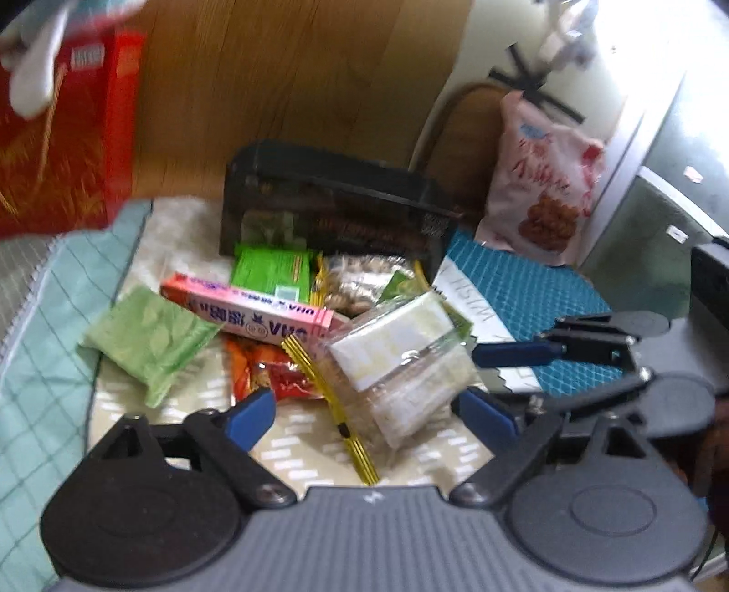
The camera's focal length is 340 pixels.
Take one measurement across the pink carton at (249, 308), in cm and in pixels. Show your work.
Physical size ≈ 2.8 cm
Endpoints: (243, 336), (254, 291)
Size in pixels = √((254 − 243)² + (336 − 291)²) = 46 px
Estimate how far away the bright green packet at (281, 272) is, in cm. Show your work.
Physical size ≈ 6.2 cm
Endpoints: (234, 265), (314, 278)
Size in pixels = √((314 − 234)² + (278 − 265)²) = 81 px
Depth = focal length × physical size / size in pixels = 340 × 6.2 / 81 = 26.0 cm
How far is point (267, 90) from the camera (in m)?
0.312
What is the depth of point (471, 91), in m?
0.377
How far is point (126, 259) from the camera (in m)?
0.225
